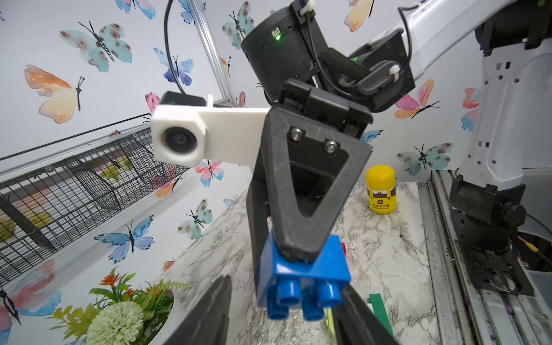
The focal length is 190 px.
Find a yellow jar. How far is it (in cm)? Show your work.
Pixel: (380, 175)
Opposite edges: (379, 165), (384, 213)
Size in the image = √((384 − 379)² + (213 − 165)²) = 48 px
Physical size ≈ 12.8 cm
Distance from the camera = focal length × physical size ÷ size in the image = 190 × 12.8 ÷ 48 = 50.7 cm
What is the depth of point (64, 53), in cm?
45.1
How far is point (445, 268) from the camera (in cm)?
38.3
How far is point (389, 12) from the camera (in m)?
0.516
